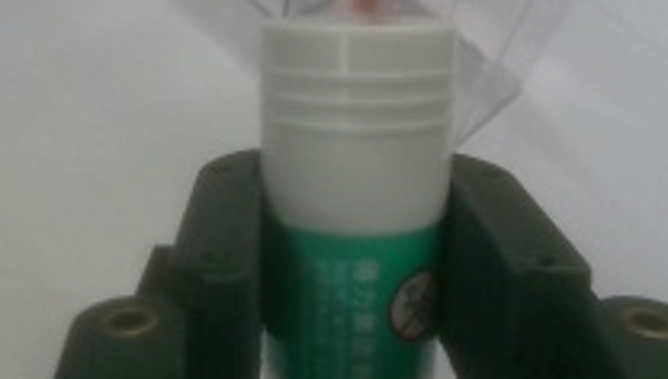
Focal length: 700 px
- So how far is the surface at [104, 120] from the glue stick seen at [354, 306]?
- ~194 mm
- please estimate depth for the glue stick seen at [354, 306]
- ~76 mm
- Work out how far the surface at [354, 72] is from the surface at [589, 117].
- ~242 mm
